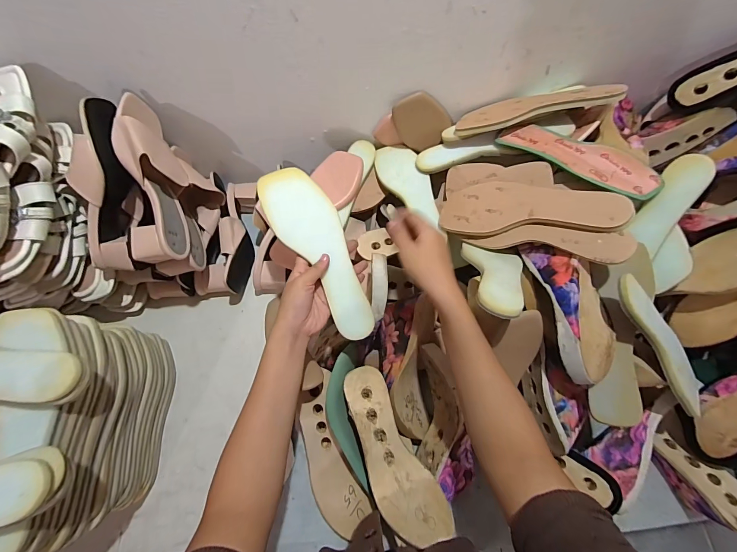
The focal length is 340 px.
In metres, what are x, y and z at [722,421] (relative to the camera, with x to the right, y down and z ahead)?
(0.480, 0.198, 0.465)

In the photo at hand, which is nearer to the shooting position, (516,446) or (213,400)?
(516,446)

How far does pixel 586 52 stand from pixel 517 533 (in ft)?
2.14

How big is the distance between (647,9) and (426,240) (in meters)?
0.48

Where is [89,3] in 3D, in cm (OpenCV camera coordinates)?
(-34.2, -33.4, 42.3)

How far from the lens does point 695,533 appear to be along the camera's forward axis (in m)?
1.06

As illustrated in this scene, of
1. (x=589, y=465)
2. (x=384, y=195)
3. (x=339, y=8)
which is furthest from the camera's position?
(x=384, y=195)

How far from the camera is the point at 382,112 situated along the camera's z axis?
1.972 ft

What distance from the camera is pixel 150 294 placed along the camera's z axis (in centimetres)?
60.4

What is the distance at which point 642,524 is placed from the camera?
1.849ft

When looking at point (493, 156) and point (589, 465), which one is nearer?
point (589, 465)

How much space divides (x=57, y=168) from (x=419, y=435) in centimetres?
66.0

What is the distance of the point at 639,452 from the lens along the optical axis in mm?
498

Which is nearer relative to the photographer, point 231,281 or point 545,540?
point 545,540

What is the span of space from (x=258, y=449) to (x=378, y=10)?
1.805ft

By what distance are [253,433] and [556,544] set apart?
0.962ft

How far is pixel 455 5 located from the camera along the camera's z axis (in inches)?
17.93

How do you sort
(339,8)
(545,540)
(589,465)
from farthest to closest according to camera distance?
(589,465), (339,8), (545,540)

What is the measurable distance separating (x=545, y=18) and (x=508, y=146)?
0.17 m

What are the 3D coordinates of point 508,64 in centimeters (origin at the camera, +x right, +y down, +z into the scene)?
(21.9, -33.2, 54.4)

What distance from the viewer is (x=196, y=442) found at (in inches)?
21.85

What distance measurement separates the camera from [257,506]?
336 mm

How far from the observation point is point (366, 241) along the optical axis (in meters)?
0.60
